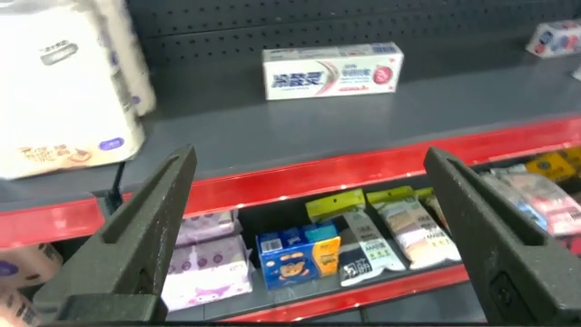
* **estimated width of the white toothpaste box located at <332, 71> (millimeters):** 69
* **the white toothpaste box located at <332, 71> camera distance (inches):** 16.3
